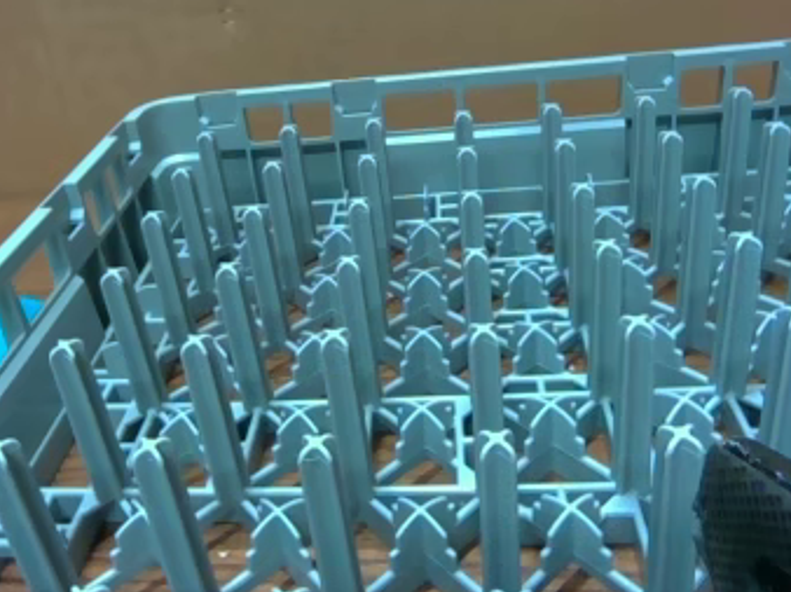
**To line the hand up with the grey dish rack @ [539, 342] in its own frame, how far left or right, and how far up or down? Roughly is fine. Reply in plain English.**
The alignment correction needed for the grey dish rack @ [539, 342] in the end effector's frame is 10 cm right and 15 cm down.

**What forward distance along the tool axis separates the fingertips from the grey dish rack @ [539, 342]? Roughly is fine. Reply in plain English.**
Along where the gripper points, the separation between its tips and the grey dish rack @ [539, 342] is 24 cm.

